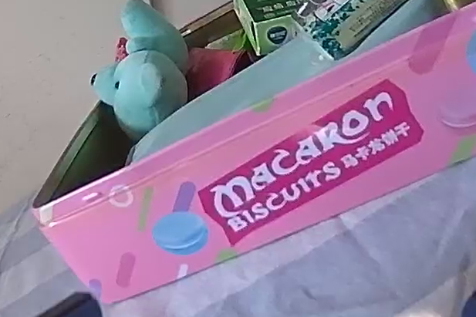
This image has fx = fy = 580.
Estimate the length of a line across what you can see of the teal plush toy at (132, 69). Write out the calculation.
Physical size ≈ 7.9 cm
Endpoints: (98, 96), (180, 34)
Size in pixels = √((180 − 98)² + (96 − 34)²) = 103 px
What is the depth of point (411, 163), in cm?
26.5
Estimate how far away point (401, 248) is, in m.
0.242
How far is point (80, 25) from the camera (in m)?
0.550
